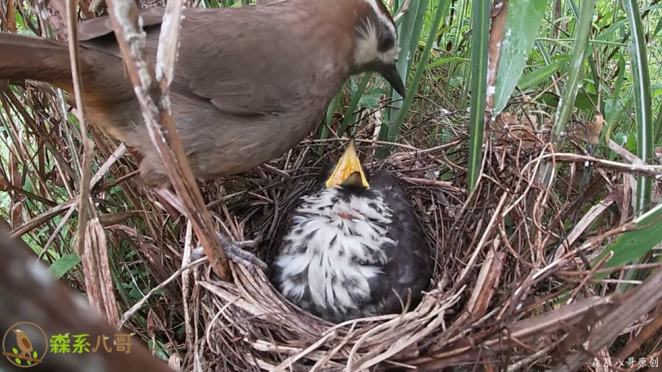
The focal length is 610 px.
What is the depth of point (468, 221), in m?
0.263
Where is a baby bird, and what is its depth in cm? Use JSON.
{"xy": [352, 246], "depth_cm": 25.7}
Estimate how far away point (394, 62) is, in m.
0.291
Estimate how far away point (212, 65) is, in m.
0.243
